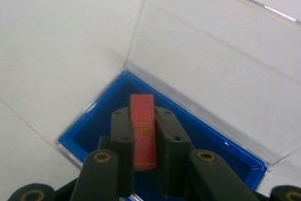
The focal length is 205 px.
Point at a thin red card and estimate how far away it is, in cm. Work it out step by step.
Location: (143, 132)
Edges: (142, 93), (144, 170)
Apparent span = √((144 - 142)² + (170 - 93)²) = 77 px
True span ≈ 3.7 cm
Depth = focal length × true span / apparent span = 205 × 3.7 / 77 = 9.9 cm
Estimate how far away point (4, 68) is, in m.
0.203
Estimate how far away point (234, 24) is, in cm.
21.9
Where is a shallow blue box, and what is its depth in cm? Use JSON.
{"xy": [220, 142], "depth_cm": 15.3}
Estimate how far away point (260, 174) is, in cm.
14.2
